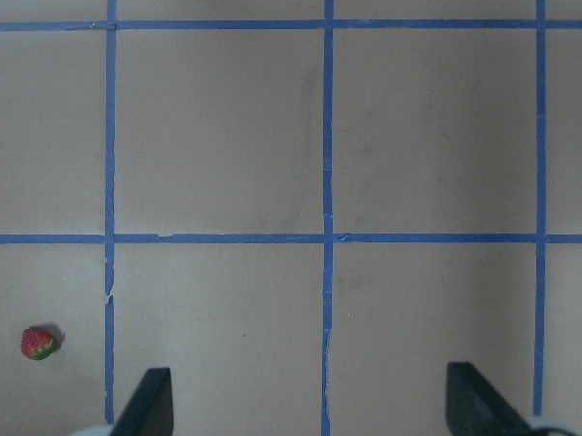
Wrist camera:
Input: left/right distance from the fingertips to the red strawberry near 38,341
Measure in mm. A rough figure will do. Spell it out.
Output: Left by two hundred sixty-seven millimetres
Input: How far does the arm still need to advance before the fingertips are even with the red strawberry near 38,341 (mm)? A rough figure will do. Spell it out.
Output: Three hundred thirteen millimetres
